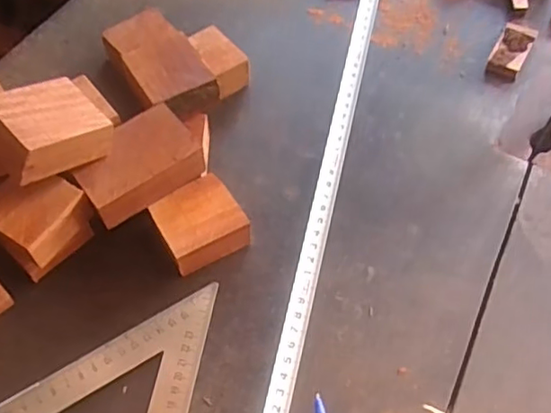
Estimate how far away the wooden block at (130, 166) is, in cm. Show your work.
Endpoints: (88, 197), (196, 134)
Actual span ≈ 9.1 cm
Apparent span = √((196 − 88)² + (197 − 134)²) = 125 px
Focal length ≈ 580 px
Depth = focal length × actual span ÷ apparent span = 580 × 9.1 ÷ 125 = 42.2 cm
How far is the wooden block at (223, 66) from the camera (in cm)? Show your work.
Endpoints: (207, 26), (240, 90)
Actual span ≈ 6.2 cm
Apparent span = √((240 − 207)² + (90 − 26)²) = 72 px
Depth = focal length × actual span ÷ apparent span = 580 × 6.2 ÷ 72 = 49.9 cm
